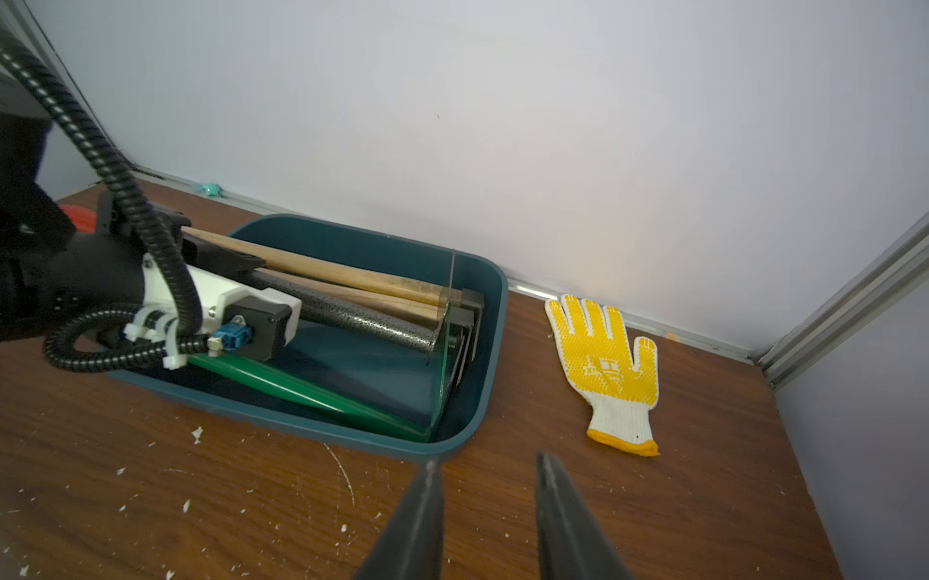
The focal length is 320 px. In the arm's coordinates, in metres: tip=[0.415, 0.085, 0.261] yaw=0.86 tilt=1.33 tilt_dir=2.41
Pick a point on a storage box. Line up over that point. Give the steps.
Storage box: at (281, 414)
Where the gripper would land: below the image
Error right in the image ≈ -0.154 m
Error up in the image ≈ 0.101 m
Image right, in the arm's axes = (cos(yaw), sin(yaw)) = (cos(0.86), sin(0.86)) = (0.652, 0.758)
Image up, in the arm's axes = (-sin(yaw), cos(yaw)) = (-0.758, 0.652)
Move = error right × image right + error up × image up = -0.154 × (0.652, 0.758) + 0.101 × (-0.758, 0.652) = (-0.177, -0.051) m
Target = tip + move = (0.415, 0.085) + (-0.177, -0.051) = (0.238, 0.034) m
Distance to move = √((-0.177)² + (-0.051)²) = 0.184 m
Lined up to begin with (within 0.02 m)? 0.184 ≥ 0.02, so no
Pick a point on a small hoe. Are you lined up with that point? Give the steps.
Small hoe: at (363, 314)
Where the gripper would land: below the image
Error right in the image ≈ -0.126 m
Error up in the image ≈ 0.227 m
Image right, in the arm's axes = (cos(yaw), sin(yaw)) = (cos(0.86), sin(0.86)) = (0.652, 0.758)
Image up, in the arm's axes = (-sin(yaw), cos(yaw)) = (-0.758, 0.652)
Move = error right × image right + error up × image up = -0.126 × (0.652, 0.758) + 0.227 × (-0.758, 0.652) = (-0.254, 0.052) m
Target = tip + move = (0.415, 0.085) + (-0.254, 0.052) = (0.161, 0.137) m
Distance to move = √((-0.254)² + 0.052²) = 0.259 m
Lined up (within 0.02 m)? 0.259 ≥ 0.02, so no
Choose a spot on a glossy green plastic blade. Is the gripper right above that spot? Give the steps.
Glossy green plastic blade: at (312, 391)
Where the gripper would land: below the image
Error right in the image ≈ -0.152 m
Error up in the image ≈ 0.141 m
Image right, in the arm's axes = (cos(yaw), sin(yaw)) = (cos(0.86), sin(0.86)) = (0.652, 0.758)
Image up, in the arm's axes = (-sin(yaw), cos(yaw)) = (-0.758, 0.652)
Move = error right × image right + error up × image up = -0.152 × (0.652, 0.758) + 0.141 × (-0.758, 0.652) = (-0.206, -0.023) m
Target = tip + move = (0.415, 0.085) + (-0.206, -0.023) = (0.209, 0.062) m
Distance to move = √((-0.206)² + (-0.023)²) = 0.207 m
Lined up (within 0.02 m)? 0.207 ≥ 0.02, so no
